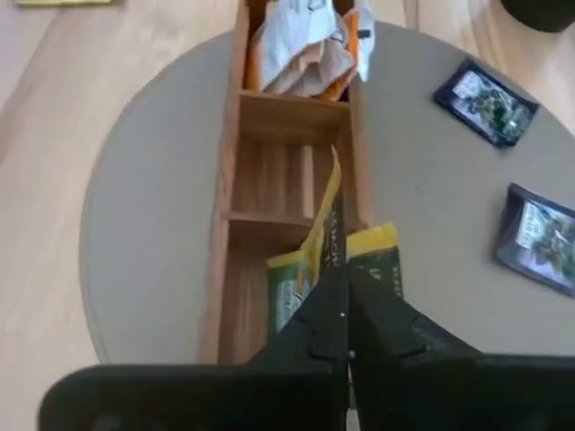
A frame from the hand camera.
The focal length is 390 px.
Looking at this photo, what's the depth of point (11, 285)? Use centimeters.
20.3
whats closer to the camera point (294, 321) or point (274, 126)
point (294, 321)
Can you tell how far point (290, 261) is from the camera? Use centimeters.
19.7
Of point (132, 341) and point (264, 117), is the latter farther from the camera?
yes
Compute the depth of point (478, 223) in camera coordinates. Use centimeters.
26.0
